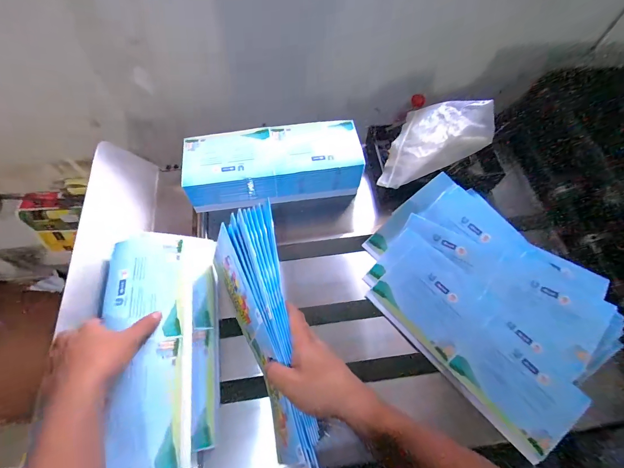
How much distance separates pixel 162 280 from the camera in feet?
1.57

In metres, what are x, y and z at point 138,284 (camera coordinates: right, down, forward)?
(-0.249, 0.072, 0.462)

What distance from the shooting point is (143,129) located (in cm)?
78.8

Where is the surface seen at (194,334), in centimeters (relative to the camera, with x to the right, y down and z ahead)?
(-17.1, 14.6, 47.1)

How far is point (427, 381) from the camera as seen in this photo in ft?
1.60

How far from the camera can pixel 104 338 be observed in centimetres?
37.5

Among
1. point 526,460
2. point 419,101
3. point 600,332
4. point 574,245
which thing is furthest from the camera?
point 419,101

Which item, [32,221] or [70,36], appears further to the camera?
[32,221]

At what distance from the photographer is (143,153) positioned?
2.673 ft

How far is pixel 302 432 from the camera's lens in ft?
1.14

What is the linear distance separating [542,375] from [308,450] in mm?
350

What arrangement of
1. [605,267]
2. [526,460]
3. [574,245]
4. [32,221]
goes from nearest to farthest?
1. [526,460]
2. [605,267]
3. [574,245]
4. [32,221]

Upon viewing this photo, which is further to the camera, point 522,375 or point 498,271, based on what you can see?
point 498,271

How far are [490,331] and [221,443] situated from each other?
60.5 cm

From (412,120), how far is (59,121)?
782mm

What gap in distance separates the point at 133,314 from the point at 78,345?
0.284 feet

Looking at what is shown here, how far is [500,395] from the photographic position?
449mm

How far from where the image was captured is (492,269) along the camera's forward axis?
51.8cm

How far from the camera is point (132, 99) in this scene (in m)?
0.74

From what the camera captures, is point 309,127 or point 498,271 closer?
point 498,271

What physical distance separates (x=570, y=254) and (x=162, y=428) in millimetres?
738

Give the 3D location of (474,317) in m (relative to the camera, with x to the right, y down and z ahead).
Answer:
(0.247, 0.127, 0.492)

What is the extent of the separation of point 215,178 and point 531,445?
1.951ft
